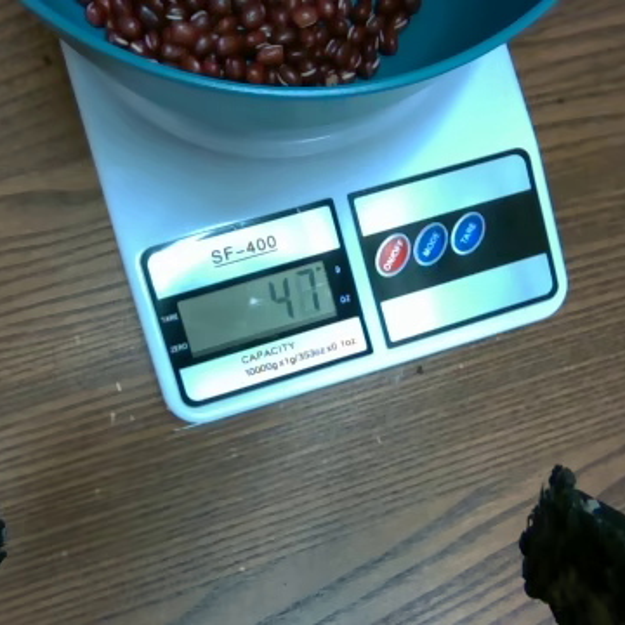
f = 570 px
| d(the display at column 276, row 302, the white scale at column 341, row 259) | 27 millimeters. |
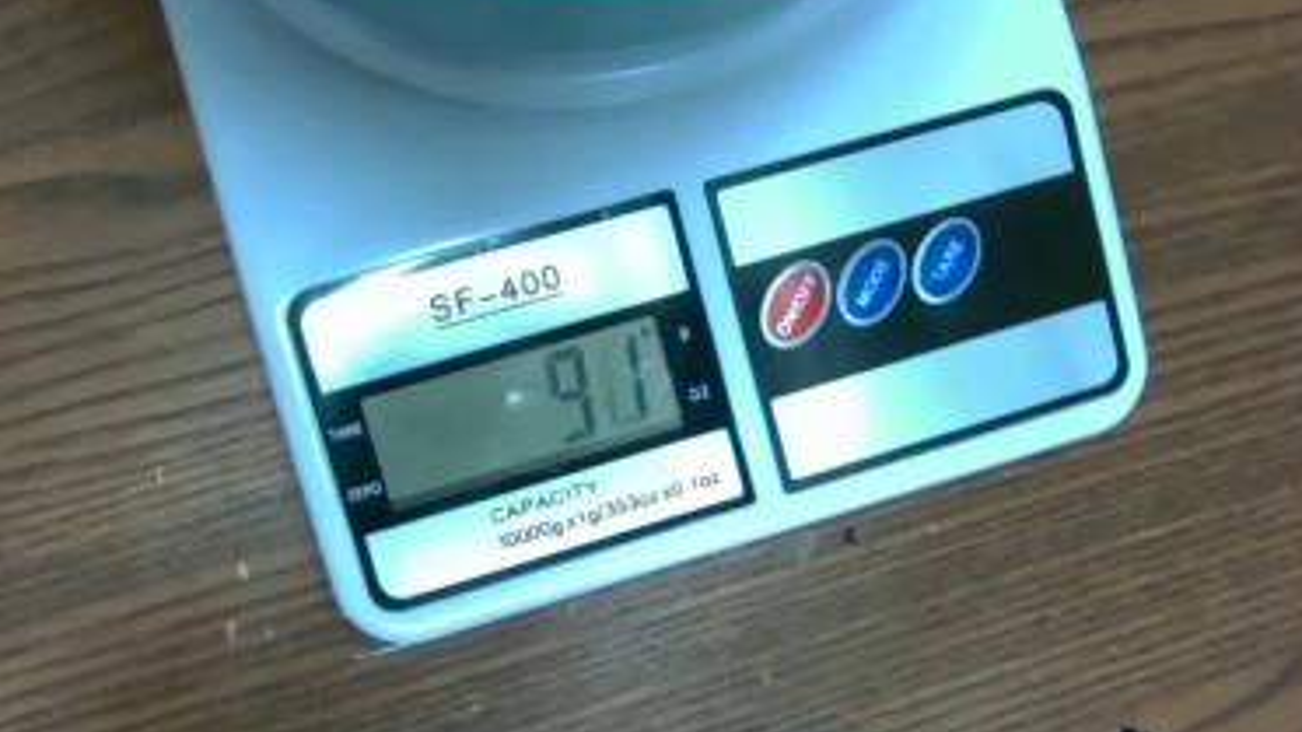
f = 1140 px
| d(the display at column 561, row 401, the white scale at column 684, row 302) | 27 millimeters. |
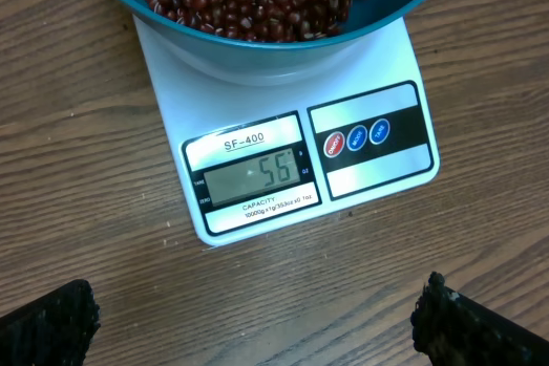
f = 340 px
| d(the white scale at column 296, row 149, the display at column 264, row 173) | 23 millimeters. |
